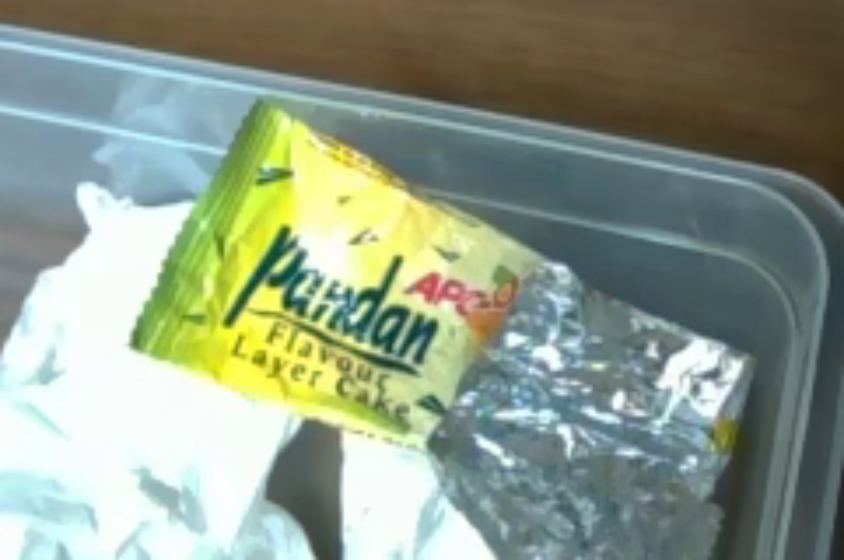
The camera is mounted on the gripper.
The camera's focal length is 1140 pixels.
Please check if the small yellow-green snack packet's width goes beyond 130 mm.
No.
